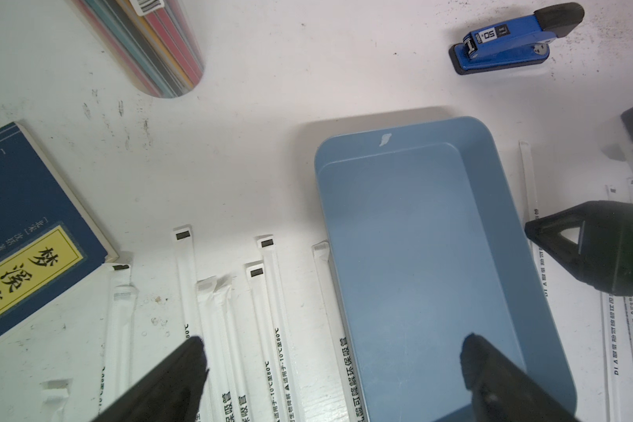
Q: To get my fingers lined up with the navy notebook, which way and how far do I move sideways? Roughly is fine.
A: Approximately 22 cm to the left.
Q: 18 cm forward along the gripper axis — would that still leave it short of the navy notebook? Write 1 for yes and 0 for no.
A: 0
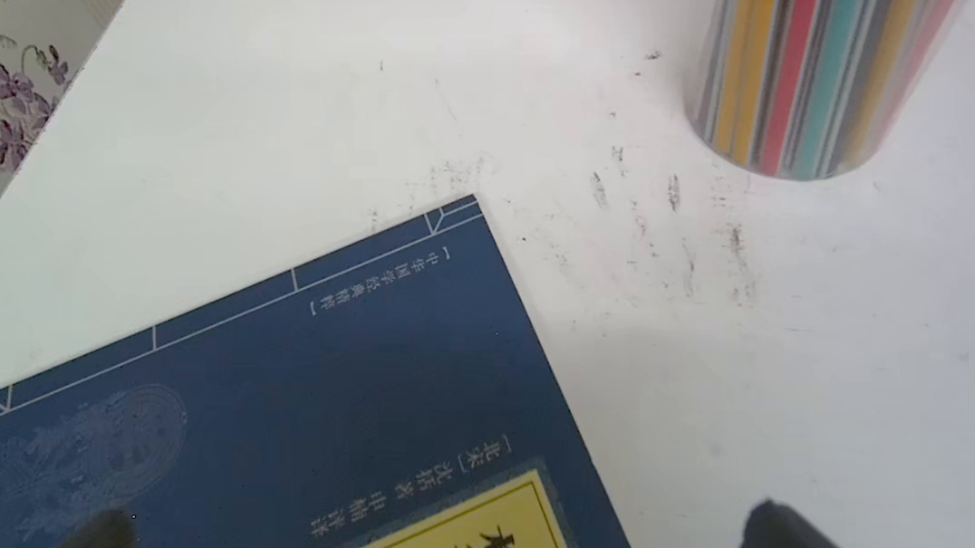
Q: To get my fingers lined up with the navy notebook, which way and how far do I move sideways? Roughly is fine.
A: Approximately 4 cm to the left.
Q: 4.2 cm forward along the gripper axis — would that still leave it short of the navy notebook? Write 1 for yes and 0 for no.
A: 1
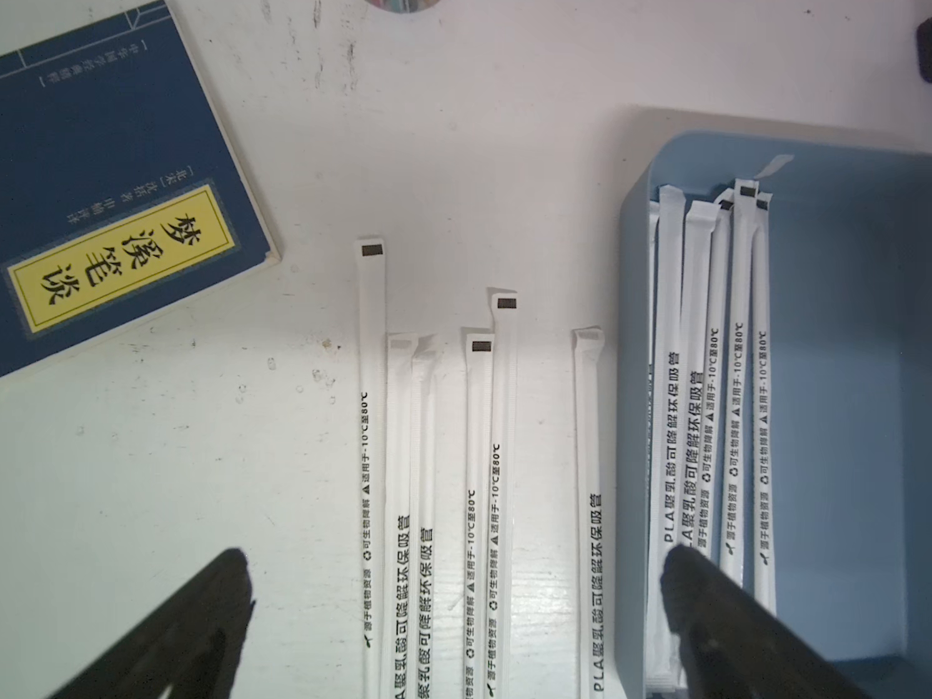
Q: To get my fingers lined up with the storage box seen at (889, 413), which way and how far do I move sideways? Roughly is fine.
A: Approximately 24 cm to the right.
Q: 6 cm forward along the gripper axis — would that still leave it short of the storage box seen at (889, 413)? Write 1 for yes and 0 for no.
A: 1
